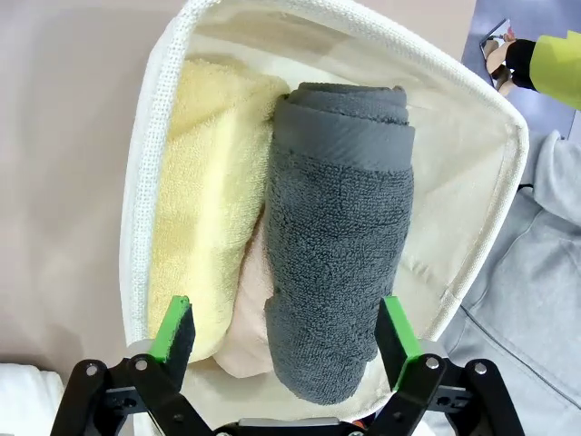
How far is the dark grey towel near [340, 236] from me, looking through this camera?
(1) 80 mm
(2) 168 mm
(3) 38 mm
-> 2
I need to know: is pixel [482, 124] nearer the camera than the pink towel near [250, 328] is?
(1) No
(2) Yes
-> 2
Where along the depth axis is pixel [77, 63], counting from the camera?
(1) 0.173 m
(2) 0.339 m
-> 1
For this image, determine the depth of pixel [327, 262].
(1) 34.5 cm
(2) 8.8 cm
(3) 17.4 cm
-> 3
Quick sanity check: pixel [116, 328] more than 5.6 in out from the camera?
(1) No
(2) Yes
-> 2
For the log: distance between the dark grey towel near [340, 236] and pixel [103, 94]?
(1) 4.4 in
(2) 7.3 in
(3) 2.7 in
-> 2
